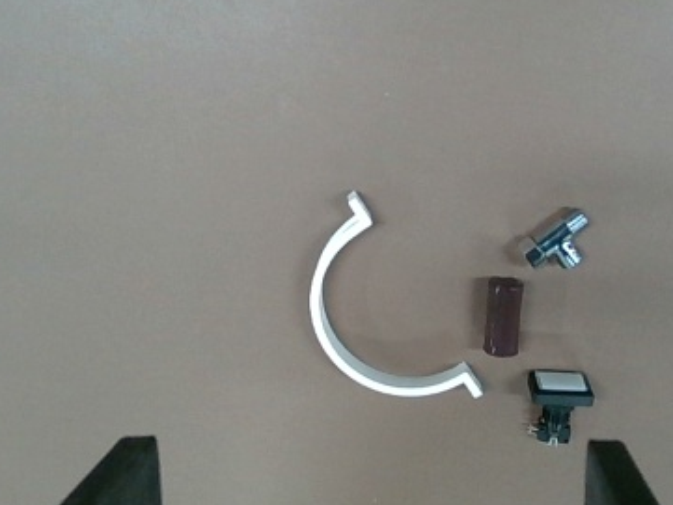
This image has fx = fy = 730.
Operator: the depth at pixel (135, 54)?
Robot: 57.8 cm
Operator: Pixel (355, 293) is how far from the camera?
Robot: 61.2 cm
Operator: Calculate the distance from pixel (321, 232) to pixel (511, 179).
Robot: 16.2 cm
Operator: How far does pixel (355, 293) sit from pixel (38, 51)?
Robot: 31.6 cm
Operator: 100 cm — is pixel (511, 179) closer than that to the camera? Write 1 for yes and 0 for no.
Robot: 1
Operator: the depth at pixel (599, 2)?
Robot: 53.5 cm
